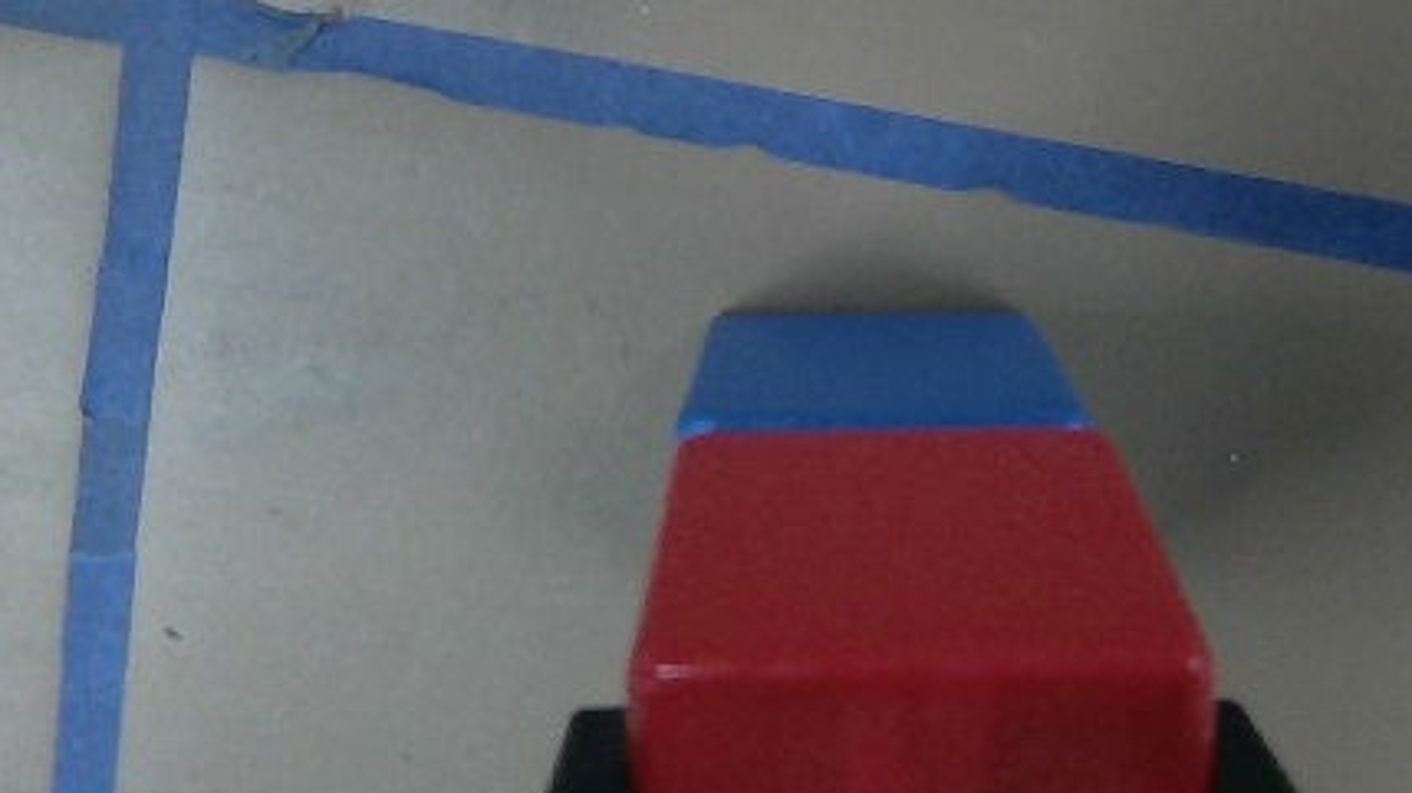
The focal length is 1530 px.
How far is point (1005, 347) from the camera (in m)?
0.210
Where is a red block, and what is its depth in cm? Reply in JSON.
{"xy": [926, 705], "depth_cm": 13.6}
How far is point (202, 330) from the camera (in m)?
0.228
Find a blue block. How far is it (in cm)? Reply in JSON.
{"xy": [778, 370], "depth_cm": 20.0}
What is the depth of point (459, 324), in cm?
22.7
